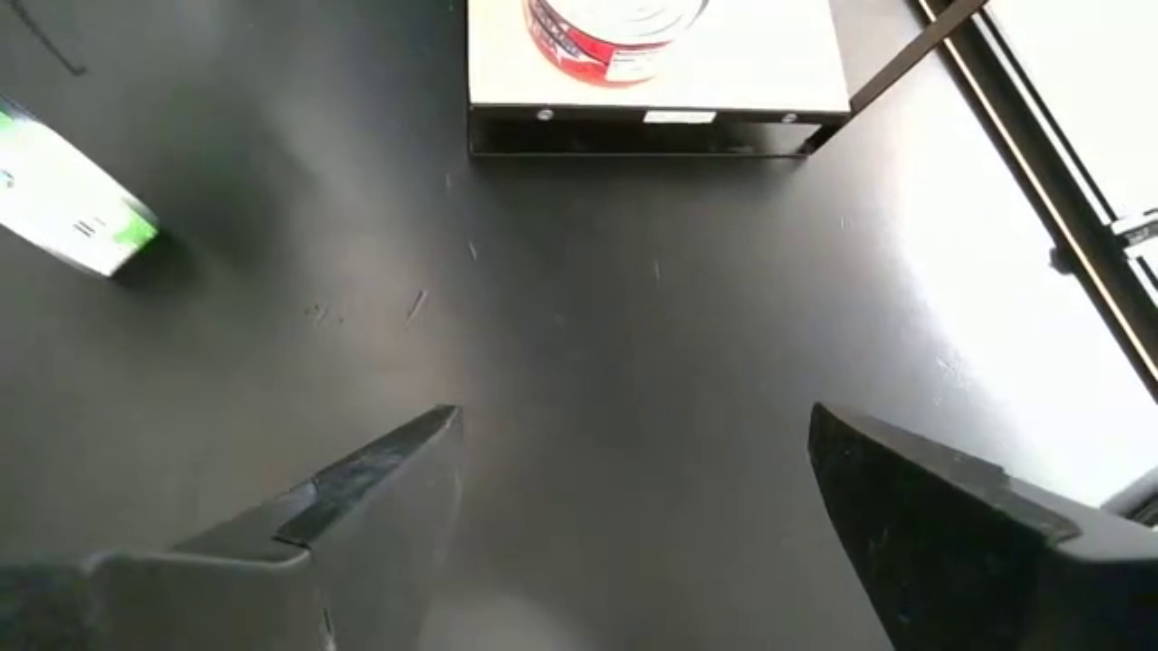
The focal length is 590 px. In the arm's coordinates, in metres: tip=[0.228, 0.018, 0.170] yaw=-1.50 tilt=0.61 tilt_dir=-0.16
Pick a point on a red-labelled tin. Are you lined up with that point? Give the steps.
Red-labelled tin: pixel (616, 28)
Going straight down, the gripper lands at: (551, 451)
Gap right in the picture ≈ 0.019 m
Gap up in the picture ≈ 0.184 m
Picture right, in the arm's axes = (cos(yaw), sin(yaw)) = (cos(-1.50), sin(-1.50)) = (0.071, -0.997)
Picture up, in the arm's axes = (-sin(yaw), cos(yaw)) = (0.997, 0.071)
Move = gap right × picture right + gap up × picture up = 0.019 × (0.071, -0.997) + 0.184 × (0.997, 0.071) = (0.185, -0.006) m
Target = tip + move = (0.228, 0.018) + (0.185, -0.006) = (0.413, 0.012) m
Distance to move = √(0.185² + (-0.006)²) = 0.185 m
Lined up (within 0.02 m)? 0.185 ≥ 0.02, so no
